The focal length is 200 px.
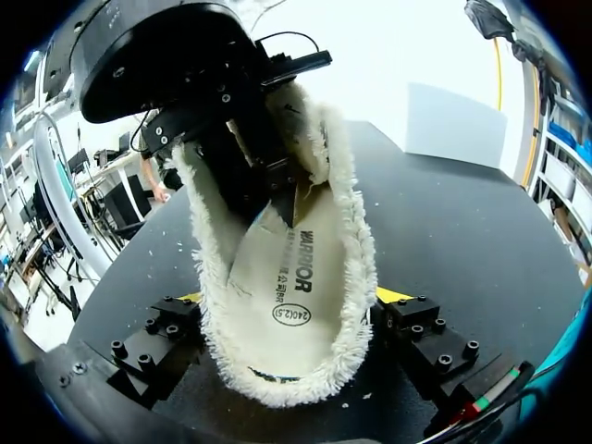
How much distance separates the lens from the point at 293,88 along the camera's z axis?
94mm

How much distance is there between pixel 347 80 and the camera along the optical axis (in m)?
0.646

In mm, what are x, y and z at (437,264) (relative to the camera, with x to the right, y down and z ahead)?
(108, 34, 120)

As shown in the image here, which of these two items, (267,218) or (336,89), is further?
(336,89)

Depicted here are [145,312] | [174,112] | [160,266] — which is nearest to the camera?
[174,112]

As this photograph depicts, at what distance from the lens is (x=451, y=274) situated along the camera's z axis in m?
0.109

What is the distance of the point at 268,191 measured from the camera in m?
0.121

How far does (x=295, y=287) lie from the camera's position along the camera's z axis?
0.320ft

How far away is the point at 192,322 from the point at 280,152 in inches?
3.82

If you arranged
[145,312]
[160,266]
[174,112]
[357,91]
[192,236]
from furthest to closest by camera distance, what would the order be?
1. [357,91]
2. [192,236]
3. [160,266]
4. [145,312]
5. [174,112]

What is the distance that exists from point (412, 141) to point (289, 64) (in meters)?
0.318

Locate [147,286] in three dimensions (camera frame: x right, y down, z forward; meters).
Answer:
(-0.128, 0.057, 0.125)

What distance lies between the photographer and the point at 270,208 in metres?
0.124

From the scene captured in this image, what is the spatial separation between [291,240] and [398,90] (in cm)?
39.0

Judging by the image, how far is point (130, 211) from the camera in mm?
1212

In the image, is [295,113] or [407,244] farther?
[407,244]

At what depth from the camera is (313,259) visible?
10.6 cm

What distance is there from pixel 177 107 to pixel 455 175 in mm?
360

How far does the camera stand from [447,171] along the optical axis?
247mm

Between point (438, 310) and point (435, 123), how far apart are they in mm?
359

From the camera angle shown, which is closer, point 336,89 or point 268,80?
point 268,80

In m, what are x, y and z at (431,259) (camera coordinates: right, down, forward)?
(0.105, 0.031, 0.125)

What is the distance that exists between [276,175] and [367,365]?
12.1 cm
